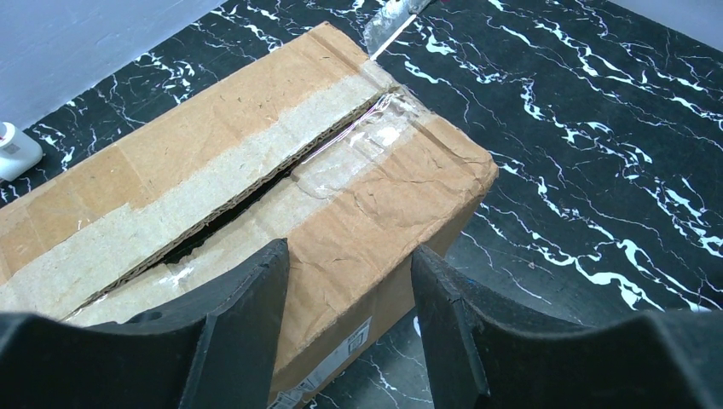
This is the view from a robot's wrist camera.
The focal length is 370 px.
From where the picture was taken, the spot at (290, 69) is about 7.3 inches away.
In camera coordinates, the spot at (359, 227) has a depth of 5.9 inches.
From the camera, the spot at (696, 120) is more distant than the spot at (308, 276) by 11.2 inches.
